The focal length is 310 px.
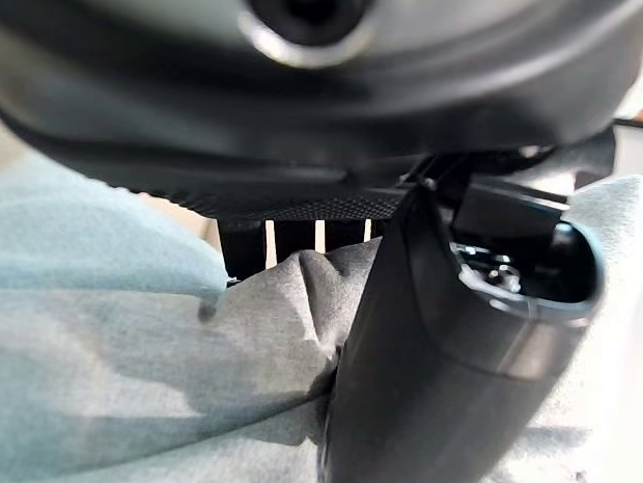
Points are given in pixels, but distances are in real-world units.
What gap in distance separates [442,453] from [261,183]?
0.074 metres

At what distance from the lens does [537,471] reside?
9.0 cm

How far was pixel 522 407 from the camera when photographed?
0.208 ft

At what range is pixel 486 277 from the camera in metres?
0.061

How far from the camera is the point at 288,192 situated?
7.2cm

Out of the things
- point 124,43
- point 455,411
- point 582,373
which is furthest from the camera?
point 582,373

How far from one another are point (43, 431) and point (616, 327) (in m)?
0.181

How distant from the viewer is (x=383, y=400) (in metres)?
0.076

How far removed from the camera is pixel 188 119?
53mm

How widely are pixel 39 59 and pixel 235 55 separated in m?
0.028

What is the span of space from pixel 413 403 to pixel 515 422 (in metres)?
0.022

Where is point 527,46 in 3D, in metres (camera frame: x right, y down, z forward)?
(0.029, -0.028, 0.045)

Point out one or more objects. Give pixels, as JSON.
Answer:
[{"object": "grey cushion", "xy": [175, 368]}]

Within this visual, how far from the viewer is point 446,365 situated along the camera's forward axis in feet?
0.199

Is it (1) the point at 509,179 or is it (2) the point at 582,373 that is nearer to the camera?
(1) the point at 509,179

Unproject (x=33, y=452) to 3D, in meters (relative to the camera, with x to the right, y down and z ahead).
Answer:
(-0.088, 0.064, 0.095)

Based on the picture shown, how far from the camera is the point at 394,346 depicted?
0.071 metres

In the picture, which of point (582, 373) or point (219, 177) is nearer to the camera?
point (219, 177)
